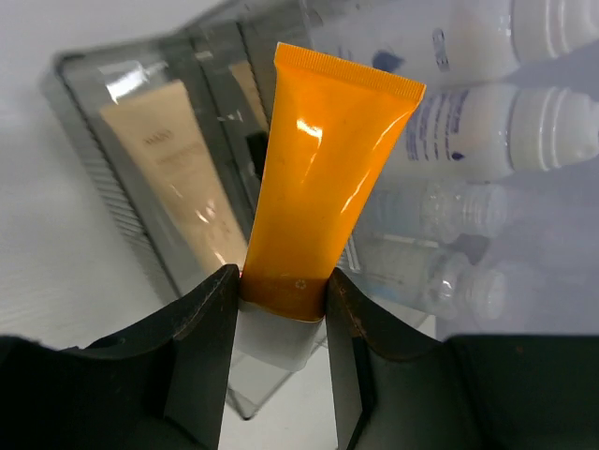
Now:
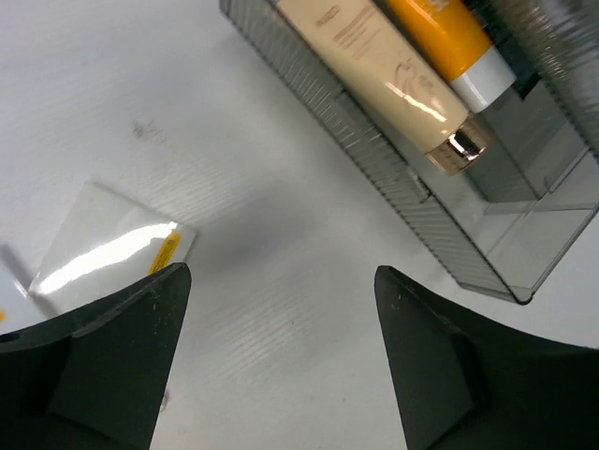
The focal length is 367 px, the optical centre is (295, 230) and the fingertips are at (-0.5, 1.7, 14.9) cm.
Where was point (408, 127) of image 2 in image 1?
[200, 257]
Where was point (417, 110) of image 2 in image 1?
[210, 249]
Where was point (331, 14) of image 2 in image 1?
[161, 138]
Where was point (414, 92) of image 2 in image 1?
[212, 232]
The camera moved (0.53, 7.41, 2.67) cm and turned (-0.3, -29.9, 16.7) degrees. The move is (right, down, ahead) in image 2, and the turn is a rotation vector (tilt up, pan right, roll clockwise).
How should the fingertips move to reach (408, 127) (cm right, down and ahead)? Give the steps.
In image 1: (200, 257)
Lens distortion: small
Corrected for the turn = (200, 257) rotated by (0.3, 29.9, -16.7) degrees = (405, 253)
Shift in y = 253 − 127 = 126 px
Pixels from centre = 253 − 230 = 23 px
Depth = (focal length × move down − pixels from centre × move ahead) / shift = (367 × 7.41 − 23 × 2.67) / 126 = (2719.47 − 61.41) / 126 = 2658.06 / 126 = 21.1 cm
Right of the camera = (x − centre x) × depth / focal length = (408 − 295) × 21.1 / 367 = 6.5 cm
Down from the camera = (y − centre y) × depth / focal length = (127 − 230) × 21.1 / 367 = -5.9 cm
From the fingertips = (right, down, depth) − fingertips = (6.5, -5.9, 21.1) − (-0.5, 1.7, 14.9) = (7.0, -7.6, 6.2) cm
Between the fingers? no
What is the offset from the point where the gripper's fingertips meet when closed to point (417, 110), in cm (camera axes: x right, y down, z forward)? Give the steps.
In image 1: (210, 249)
Lens distortion: small
Corrected for the turn = (210, 249) rotated by (0.3, 29.9, -16.7) degrees = (413, 243)
Shift in y = 243 − 110 = 133 px
Pixels from centre = 243 − 230 = 13 px
Depth = (focal length × move down − pixels from centre × move ahead) / shift = (367 × 7.41 − 13 × 2.67) / 133 = (2719.47 − 34.71) / 133 = 2684.76 / 133 = 20.2 cm
Right of the camera = (x − centre x) × depth / focal length = (417 − 295) × 20.2 / 367 = 6.7 cm
Down from the camera = (y − centre y) × depth / focal length = (110 − 230) × 20.2 / 367 = -6.6 cm
From the fingertips = (right, down, depth) − fingertips = (6.7, -6.6, 20.2) − (-0.5, 1.7, 14.9) = (7.2, -8.3, 5.3) cm
Between the fingers? no
